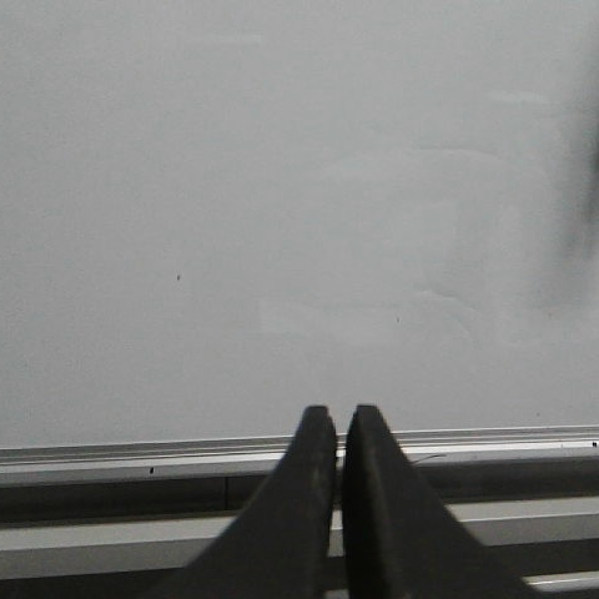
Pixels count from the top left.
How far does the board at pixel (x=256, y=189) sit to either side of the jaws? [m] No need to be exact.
left: 0.04m

